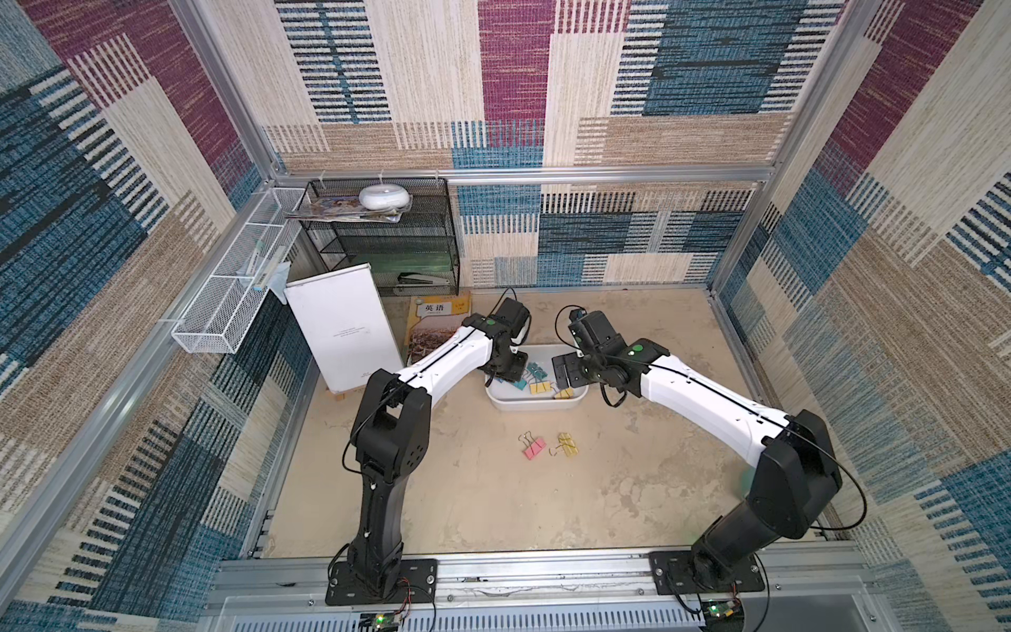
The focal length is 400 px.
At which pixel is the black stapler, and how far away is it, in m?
(408, 277), 1.124 m
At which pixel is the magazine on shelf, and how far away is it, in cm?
(349, 209), 91.7 cm
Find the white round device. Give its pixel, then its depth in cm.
(385, 197), 88.1 cm
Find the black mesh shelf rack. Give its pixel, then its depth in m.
(414, 255), 1.115 m
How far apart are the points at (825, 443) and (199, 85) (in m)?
1.147
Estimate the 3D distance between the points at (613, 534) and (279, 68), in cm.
113.6
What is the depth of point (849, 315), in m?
0.782
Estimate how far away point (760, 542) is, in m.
0.542
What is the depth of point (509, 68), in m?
0.787
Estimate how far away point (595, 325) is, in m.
0.658
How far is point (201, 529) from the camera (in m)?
0.732
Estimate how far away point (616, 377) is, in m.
0.604
